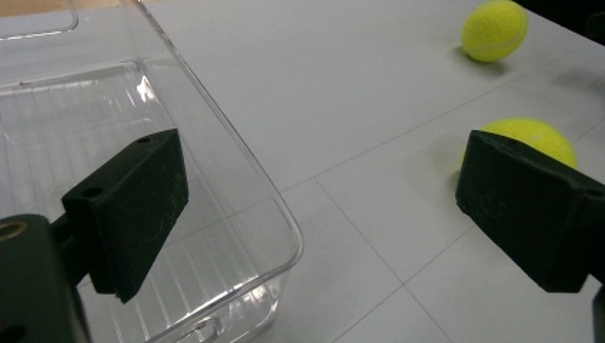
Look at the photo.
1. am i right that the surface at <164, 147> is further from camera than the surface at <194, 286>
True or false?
False.
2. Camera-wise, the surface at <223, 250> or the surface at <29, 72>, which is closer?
surface at <223, 250>
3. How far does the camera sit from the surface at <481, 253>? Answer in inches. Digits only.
8.1
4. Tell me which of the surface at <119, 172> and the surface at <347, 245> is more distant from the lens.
surface at <347, 245>
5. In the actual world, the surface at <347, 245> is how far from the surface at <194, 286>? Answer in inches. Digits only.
3.6
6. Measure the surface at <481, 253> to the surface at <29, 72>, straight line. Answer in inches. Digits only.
14.1
